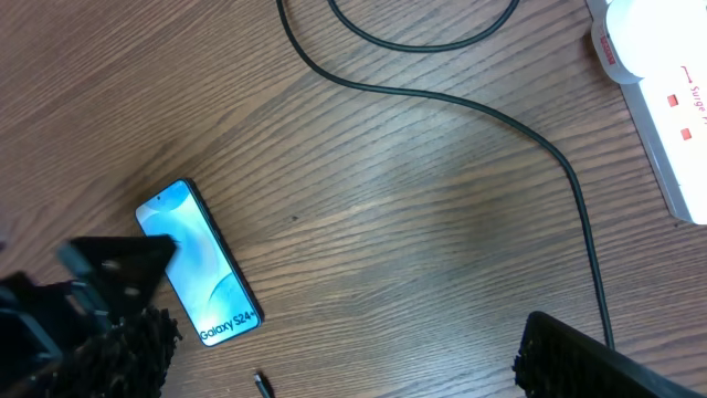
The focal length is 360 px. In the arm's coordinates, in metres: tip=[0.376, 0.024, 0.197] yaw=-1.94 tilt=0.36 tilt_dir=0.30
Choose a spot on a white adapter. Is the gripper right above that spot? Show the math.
White adapter: pixel (649, 32)
Going straight down, the gripper lands at: (409, 204)
Gap right in the image ≈ 0.130 m
Gap up in the image ≈ 0.109 m
Image right, in the arm's axes = (cos(yaw), sin(yaw)) = (cos(-1.94), sin(-1.94)) = (-0.361, -0.933)
Image up, in the arm's axes = (-sin(yaw), cos(yaw)) = (0.933, -0.361)
Move = gap right * image right + gap up * image up = 0.130 * (-0.361, -0.933) + 0.109 * (0.933, -0.361) = (0.055, -0.161) m
Goal = tip + move = (0.376, 0.024) + (0.055, -0.161) = (0.431, -0.137) m
Distance to move = sqrt(0.055^2 + (-0.161)^2) = 0.170 m
Lined up (within 0.02 m)? 0.170 >= 0.02, so no
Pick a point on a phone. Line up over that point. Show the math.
Phone: pixel (204, 275)
Going straight down, the gripper lands at: (409, 204)
Gap right in the image ≈ -0.191 m
Gap up in the image ≈ -0.076 m
Image right, in the arm's axes = (cos(yaw), sin(yaw)) = (cos(-1.94), sin(-1.94)) = (-0.361, -0.933)
Image up, in the arm's axes = (-sin(yaw), cos(yaw)) = (0.933, -0.361)
Move = gap right * image right + gap up * image up = -0.191 * (-0.361, -0.933) + (-0.076) * (0.933, -0.361) = (-0.002, 0.206) m
Goal = tip + move = (0.376, 0.024) + (-0.002, 0.206) = (0.374, 0.230) m
Distance to move = sqrt((-0.002)^2 + 0.206^2) = 0.206 m
Lined up before the move (within 0.02 m)? 0.206 >= 0.02, so no
